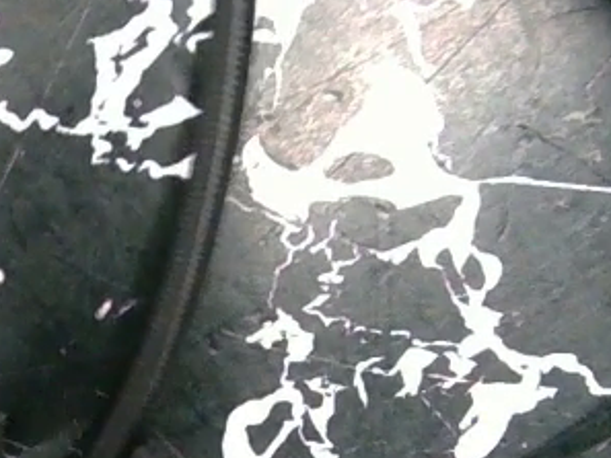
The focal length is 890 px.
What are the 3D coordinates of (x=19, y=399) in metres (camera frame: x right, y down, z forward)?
(-0.046, 0.028, 0.138)

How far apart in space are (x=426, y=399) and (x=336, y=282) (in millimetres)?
27

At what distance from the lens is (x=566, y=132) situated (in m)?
0.140

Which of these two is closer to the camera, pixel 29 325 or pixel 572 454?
pixel 29 325

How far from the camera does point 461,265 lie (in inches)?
5.70

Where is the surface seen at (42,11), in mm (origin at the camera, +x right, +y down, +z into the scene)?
(-35, -30, 119)

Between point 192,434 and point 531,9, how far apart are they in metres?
0.080

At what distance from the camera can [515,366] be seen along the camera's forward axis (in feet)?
0.502

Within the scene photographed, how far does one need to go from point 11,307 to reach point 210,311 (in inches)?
1.23

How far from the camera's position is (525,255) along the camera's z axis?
146mm

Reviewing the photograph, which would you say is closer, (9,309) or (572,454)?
(9,309)

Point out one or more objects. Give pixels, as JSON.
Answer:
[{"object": "thin black cable", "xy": [190, 222]}]

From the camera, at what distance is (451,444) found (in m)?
0.156

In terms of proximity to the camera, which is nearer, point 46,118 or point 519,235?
point 46,118

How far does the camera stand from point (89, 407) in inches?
5.57

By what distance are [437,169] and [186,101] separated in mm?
38

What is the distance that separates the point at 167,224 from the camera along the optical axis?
0.133m

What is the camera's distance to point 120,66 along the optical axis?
4.87 inches
